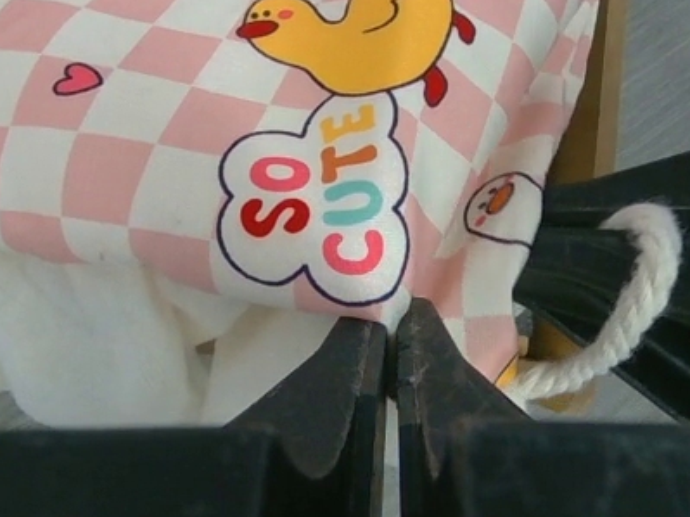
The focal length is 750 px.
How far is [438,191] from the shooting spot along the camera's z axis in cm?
13.5

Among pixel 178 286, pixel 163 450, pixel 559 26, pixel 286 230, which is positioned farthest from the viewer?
pixel 559 26

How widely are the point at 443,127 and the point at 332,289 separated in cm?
4.0

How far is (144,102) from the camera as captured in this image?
14.2cm

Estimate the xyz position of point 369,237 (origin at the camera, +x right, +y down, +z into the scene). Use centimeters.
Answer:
(0.4, -0.4, 12.3)

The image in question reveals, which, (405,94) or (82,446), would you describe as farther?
(405,94)

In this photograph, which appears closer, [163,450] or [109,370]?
[163,450]

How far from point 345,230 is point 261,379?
0.04m

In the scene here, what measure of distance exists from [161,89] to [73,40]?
0.080 feet

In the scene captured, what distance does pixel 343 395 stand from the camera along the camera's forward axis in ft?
0.30

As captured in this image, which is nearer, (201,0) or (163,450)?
(163,450)

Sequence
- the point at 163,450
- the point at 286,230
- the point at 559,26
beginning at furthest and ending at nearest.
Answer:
the point at 559,26, the point at 286,230, the point at 163,450

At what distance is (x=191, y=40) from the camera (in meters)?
0.15

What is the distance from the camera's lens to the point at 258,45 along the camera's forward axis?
0.500 ft

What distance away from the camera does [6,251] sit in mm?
164

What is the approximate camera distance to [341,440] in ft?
0.25

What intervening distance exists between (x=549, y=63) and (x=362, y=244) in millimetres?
80

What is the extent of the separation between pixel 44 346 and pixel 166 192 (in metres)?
0.06

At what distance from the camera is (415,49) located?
142mm

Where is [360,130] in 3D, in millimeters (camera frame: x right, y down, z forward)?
(3, -23, 134)

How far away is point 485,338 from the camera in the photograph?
0.491ft

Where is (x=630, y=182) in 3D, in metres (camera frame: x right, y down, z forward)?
(0.057, -0.015, 0.145)

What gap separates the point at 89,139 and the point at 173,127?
16mm
